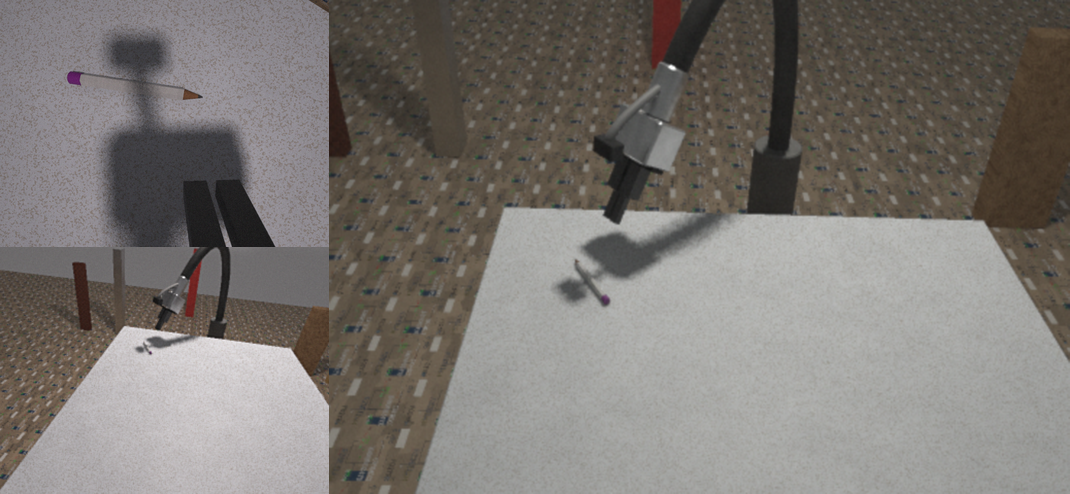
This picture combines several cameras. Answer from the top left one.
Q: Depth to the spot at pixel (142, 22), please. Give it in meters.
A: 0.185
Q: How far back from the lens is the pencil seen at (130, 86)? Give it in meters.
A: 0.167
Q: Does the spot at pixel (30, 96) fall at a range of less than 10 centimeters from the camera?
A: no
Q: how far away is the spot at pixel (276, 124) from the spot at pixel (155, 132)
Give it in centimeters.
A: 9.6
